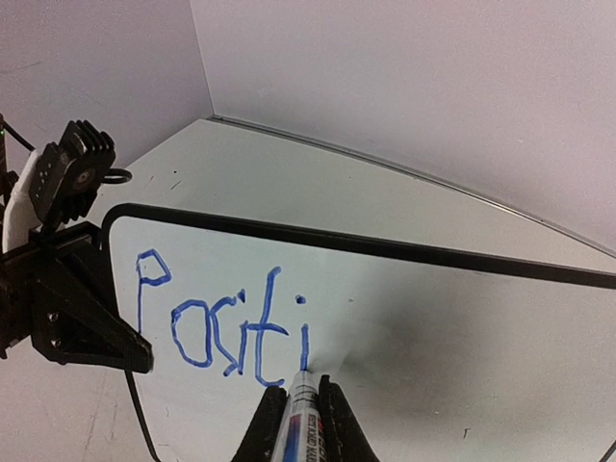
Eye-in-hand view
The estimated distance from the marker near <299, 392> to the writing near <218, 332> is 2.6 inches.
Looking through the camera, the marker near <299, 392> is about 3.5 inches away.
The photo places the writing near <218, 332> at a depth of 5.7 inches.
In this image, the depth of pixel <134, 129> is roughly 22.9 inches.
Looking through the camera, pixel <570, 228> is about 15.0 inches away.
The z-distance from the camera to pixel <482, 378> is 4.5 inches.
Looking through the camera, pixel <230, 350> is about 5.7 inches away.
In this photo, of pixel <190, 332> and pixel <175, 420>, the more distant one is pixel <175, 420>.
